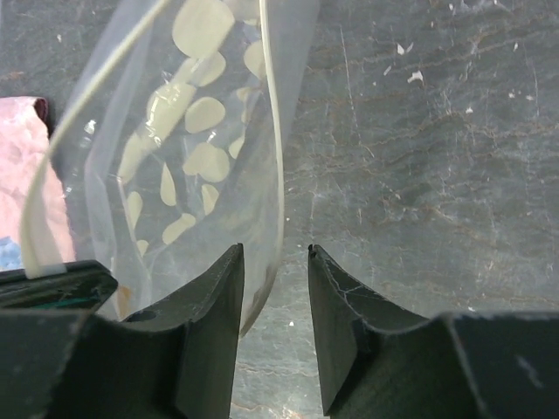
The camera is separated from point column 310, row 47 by 12 inches.
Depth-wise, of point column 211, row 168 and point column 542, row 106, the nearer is point column 542, row 106.
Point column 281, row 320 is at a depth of 12 inches.
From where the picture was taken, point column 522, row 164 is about 9 inches away.
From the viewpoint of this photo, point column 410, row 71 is 10 inches away.
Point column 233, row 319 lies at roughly 4 inches from the camera.
